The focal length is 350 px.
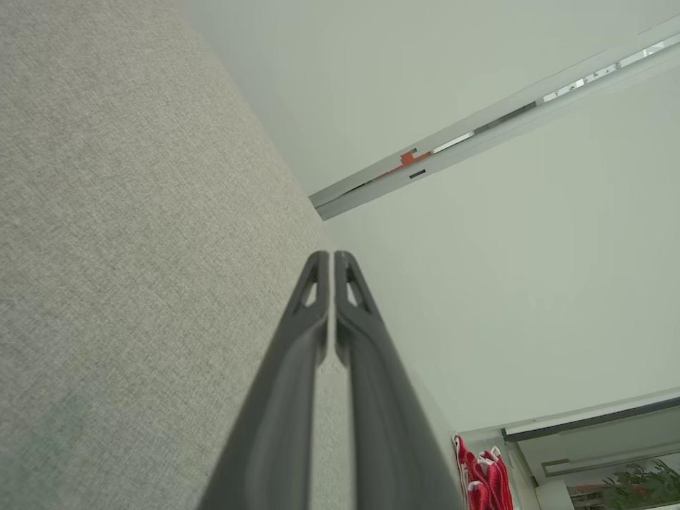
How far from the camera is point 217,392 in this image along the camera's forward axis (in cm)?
19.8

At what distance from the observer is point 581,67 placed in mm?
594

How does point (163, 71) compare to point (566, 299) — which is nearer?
point (163, 71)

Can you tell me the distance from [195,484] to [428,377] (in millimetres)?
992

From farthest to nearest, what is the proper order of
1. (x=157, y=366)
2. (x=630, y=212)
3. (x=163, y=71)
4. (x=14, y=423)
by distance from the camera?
1. (x=630, y=212)
2. (x=163, y=71)
3. (x=157, y=366)
4. (x=14, y=423)

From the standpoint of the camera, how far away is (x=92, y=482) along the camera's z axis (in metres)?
0.133

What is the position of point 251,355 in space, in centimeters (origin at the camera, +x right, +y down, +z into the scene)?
(-5.9, 6.8, 23.1)

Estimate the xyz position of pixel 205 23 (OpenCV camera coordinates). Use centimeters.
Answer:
(-25.0, -43.2, 60.7)

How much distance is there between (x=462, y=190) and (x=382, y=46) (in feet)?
1.080

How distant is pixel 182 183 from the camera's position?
0.231 m

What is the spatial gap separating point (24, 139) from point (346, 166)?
627 millimetres

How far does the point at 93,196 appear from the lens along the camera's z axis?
6.72 inches

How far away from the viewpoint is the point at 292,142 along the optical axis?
0.719 meters

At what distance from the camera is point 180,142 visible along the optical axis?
246 millimetres

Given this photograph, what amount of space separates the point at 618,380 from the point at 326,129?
3.486 feet

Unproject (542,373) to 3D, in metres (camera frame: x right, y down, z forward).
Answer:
(0.576, 0.338, 1.010)

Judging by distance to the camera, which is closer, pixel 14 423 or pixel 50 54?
pixel 14 423

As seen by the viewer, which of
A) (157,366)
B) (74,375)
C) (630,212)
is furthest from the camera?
(630,212)

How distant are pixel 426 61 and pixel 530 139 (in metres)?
0.251

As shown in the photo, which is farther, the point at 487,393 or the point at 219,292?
the point at 487,393

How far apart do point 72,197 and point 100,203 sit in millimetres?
13

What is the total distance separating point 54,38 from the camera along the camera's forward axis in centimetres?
18.2

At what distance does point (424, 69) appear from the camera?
625 mm
